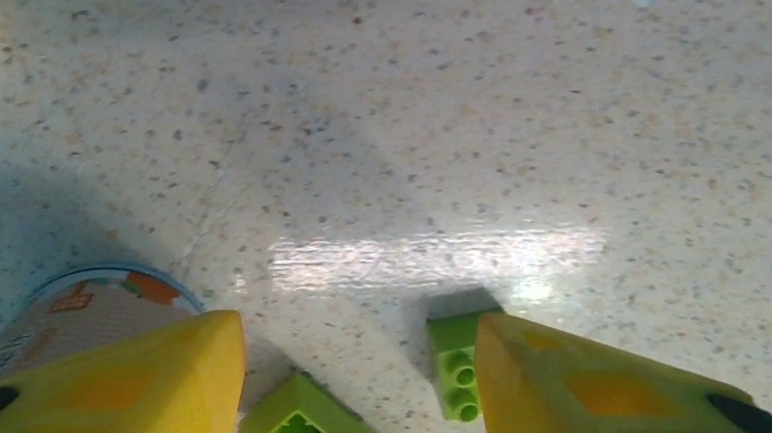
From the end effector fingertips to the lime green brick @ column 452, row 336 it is 10.8 centimeters.
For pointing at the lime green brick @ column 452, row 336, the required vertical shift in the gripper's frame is down.
